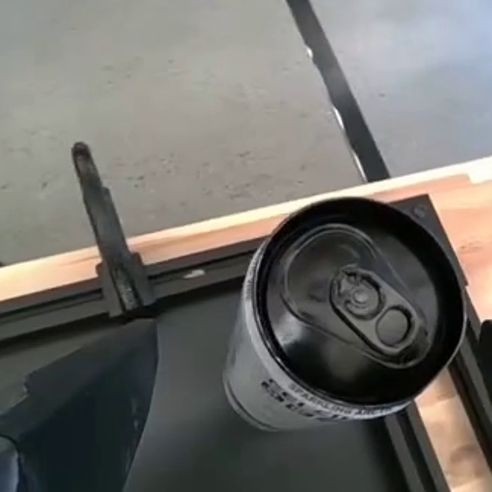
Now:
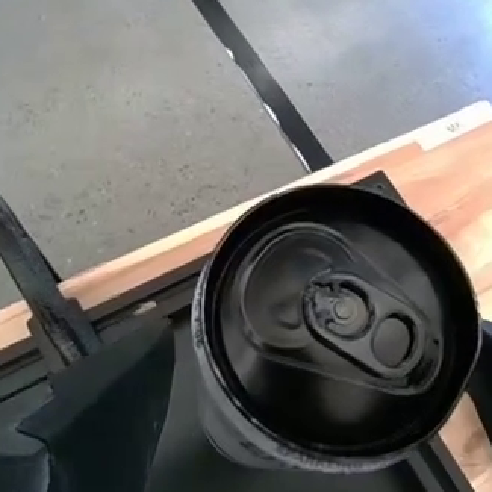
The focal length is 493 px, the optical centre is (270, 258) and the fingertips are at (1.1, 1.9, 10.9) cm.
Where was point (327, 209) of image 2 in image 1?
[365, 219]
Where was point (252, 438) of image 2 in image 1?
[274, 375]
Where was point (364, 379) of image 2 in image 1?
[365, 350]
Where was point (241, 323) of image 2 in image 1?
[282, 290]
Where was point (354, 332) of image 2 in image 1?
[366, 314]
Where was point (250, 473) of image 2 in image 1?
[257, 432]
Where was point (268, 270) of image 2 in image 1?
[309, 256]
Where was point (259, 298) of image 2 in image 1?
[299, 275]
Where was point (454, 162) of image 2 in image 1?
out of view
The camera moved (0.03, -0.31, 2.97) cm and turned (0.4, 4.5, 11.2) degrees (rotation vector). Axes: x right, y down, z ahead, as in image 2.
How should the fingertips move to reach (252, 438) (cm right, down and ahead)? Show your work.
Same point in image 1: (274, 375)
Lens distortion: small
Without the rotation = (274, 375) rotated by (-0.4, -4.5, -11.2) degrees = (259, 379)
Disparity in y = 379 - 438 = -59 px
Pixels from centre = 379 - 258 = 121 px
Depth = (focal length × move down - pixels from centre × move ahead) / disparity = (493 × (-0.31) - 121 × 2.97) / (-59) = (-152.83 - 359.37) / (-59) = -512.2 / (-59) = 8.7 cm
Right of the camera = (x - centre x) × depth / focal length = (252 - 270) × 8.7 / 493 = -0.3 cm
Down from the camera = (y - centre y) × depth / focal length = (438 - 258) × 8.7 / 493 = 3.2 cm
From the fingertips = (right, down, depth) - fingertips = (-0.3, 3.2, 8.7) - (1.1, 1.9, 10.9) = (-1.4, 1.3, -2.2) cm
Between the fingers? maybe
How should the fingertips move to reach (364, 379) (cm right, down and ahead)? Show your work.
Same point in image 1: (365, 350)
Lens distortion: small
Without the rotation = (365, 350) rotated by (-0.4, -4.5, -11.2) degrees = (342, 336)
Disparity in y = 336 - 379 = -43 px
Pixels from centre = 336 - 258 = 78 px
Depth = (focal length × move down - pixels from centre × move ahead) / disparity = (493 × (-0.31) - 78 × 2.97) / (-43) = (-152.83 - 231.66) / (-43) = -384.49 / (-43) = 8.9 cm
Right of the camera = (x - centre x) × depth / focal length = (364 - 270) × 8.9 / 493 = 1.7 cm
Down from the camera = (y - centre y) × depth / focal length = (379 - 258) × 8.9 / 493 = 2.2 cm
From the fingertips = (right, down, depth) - fingertips = (1.7, 2.2, 8.9) - (1.1, 1.9, 10.9) = (0.6, 0.3, -2.0) cm
Between the fingers? yes
